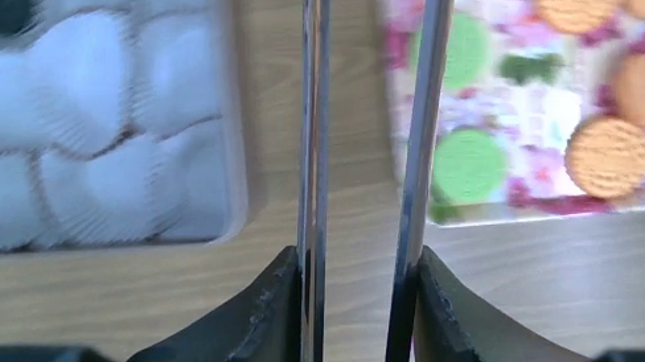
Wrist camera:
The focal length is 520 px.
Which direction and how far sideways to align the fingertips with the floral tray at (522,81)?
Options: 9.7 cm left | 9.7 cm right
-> 9.7 cm right
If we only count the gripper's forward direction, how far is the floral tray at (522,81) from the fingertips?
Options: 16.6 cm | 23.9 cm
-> 16.6 cm
